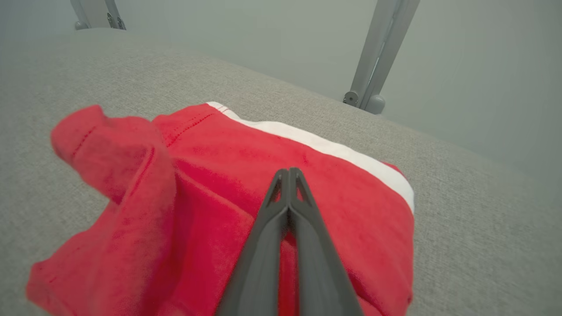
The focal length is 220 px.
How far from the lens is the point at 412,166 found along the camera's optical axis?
0.552 ft

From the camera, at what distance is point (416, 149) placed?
0.18 m

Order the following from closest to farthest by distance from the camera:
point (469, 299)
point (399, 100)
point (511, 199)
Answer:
point (469, 299)
point (511, 199)
point (399, 100)

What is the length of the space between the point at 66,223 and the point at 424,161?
0.26 meters

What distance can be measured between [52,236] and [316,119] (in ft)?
0.68

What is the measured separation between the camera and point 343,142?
184 mm

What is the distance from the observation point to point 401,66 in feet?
1.38

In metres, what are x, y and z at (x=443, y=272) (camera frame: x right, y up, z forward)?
(0.090, -0.063, 0.114)

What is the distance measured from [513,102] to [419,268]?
1.441 feet

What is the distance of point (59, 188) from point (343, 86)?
50.7 centimetres

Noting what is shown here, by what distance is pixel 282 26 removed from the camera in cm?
48.6

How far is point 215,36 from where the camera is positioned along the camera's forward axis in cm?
59.9

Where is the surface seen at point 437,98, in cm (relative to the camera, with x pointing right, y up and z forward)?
(31.6, 11.9, 42.0)

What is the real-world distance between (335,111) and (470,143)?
1.319 ft

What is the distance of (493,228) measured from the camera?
134mm

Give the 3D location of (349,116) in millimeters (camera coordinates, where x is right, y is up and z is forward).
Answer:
(71, 42, 215)

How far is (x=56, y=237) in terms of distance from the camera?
0.12 metres

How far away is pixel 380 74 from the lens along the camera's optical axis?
0.45 metres

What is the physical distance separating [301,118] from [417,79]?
352 millimetres

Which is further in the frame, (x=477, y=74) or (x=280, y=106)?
(x=477, y=74)

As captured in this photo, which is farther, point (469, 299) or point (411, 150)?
point (411, 150)

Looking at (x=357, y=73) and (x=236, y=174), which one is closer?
(x=236, y=174)

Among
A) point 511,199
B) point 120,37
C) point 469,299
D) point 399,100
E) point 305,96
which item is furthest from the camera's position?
point 399,100
